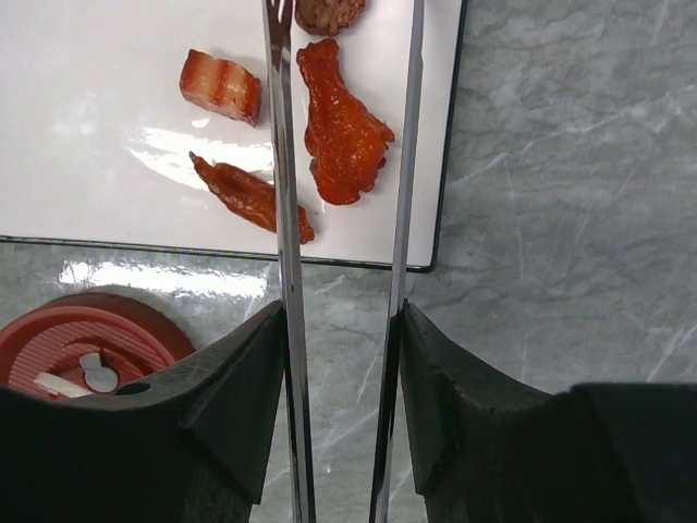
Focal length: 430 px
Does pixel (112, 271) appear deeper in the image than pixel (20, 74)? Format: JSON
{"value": true}
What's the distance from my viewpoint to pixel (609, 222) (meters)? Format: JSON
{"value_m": 0.23}
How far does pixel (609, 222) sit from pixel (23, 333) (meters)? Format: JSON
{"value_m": 0.31}
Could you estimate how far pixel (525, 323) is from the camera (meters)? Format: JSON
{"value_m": 0.24}
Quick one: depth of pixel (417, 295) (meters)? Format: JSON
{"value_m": 0.24}
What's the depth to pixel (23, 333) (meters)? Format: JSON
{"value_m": 0.22}
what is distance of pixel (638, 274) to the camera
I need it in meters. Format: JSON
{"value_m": 0.24}
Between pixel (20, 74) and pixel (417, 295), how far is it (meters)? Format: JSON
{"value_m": 0.22}
